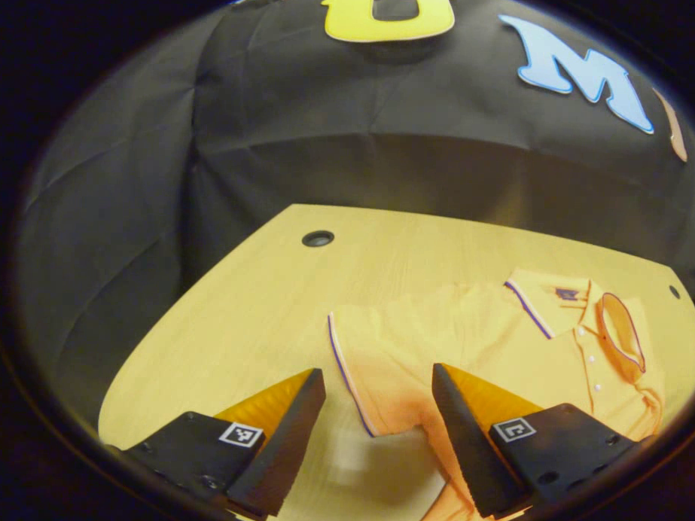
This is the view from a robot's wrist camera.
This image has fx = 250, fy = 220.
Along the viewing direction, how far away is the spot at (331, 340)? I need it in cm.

22.9 centimeters

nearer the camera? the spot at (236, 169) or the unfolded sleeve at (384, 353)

the unfolded sleeve at (384, 353)

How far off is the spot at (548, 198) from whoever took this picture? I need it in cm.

35.9 centimeters

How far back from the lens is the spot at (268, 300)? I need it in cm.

29.3 centimeters

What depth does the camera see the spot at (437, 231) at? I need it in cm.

42.6 centimeters

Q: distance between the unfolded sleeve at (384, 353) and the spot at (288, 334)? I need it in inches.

4.1 inches

